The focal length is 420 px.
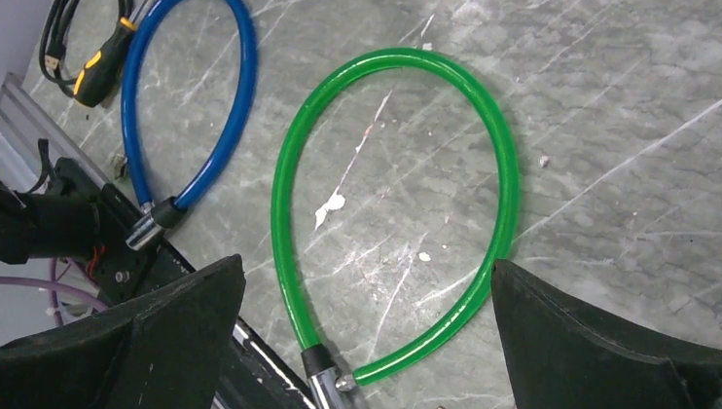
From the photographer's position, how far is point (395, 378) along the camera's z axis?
280 millimetres

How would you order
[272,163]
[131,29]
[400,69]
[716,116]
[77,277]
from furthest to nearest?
[77,277] → [131,29] → [272,163] → [400,69] → [716,116]

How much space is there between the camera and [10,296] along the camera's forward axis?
21.44 inches

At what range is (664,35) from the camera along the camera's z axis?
22.0 centimetres

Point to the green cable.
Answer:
(513, 197)

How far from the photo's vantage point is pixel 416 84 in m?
0.29

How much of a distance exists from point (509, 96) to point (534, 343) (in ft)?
0.63

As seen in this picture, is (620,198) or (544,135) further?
(544,135)

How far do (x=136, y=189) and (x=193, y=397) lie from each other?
14.00 inches

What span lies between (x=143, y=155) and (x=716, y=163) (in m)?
0.46

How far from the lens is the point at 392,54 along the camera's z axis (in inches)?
11.53

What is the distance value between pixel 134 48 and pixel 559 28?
404mm

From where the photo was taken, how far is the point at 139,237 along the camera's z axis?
392 millimetres

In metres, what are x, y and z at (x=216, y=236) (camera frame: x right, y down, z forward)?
(-0.126, 0.028, 0.376)

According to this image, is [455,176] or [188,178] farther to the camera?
[188,178]

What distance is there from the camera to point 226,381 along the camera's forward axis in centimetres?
35.5

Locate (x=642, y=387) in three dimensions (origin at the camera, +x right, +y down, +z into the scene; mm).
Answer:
(42, 27, 59)

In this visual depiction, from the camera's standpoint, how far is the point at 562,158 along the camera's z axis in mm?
240
